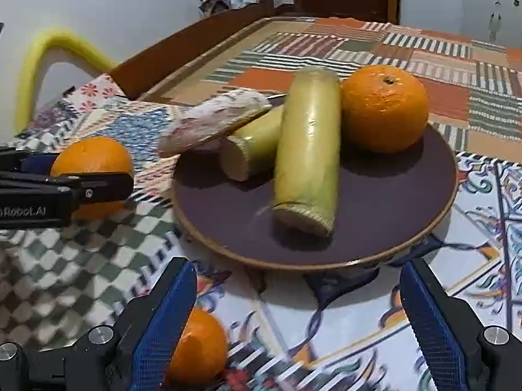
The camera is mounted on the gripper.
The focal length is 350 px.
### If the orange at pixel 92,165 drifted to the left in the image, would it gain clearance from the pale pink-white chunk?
Yes.

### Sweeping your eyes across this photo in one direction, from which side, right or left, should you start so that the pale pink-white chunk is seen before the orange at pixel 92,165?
Right.

